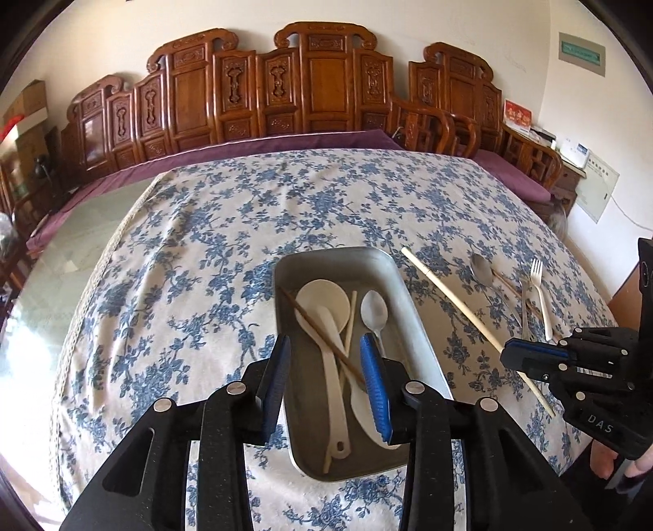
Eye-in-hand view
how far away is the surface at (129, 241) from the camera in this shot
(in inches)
It's 14.1 inches away.

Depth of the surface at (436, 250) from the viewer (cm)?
The depth is 34.9 centimeters.

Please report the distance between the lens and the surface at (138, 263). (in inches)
Roughly 12.5 inches.

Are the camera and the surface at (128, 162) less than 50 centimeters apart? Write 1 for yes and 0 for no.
0

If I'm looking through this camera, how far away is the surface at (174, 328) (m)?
I'd estimate 0.249 meters.

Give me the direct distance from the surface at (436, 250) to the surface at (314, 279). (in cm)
I'd say 19.7 centimeters.

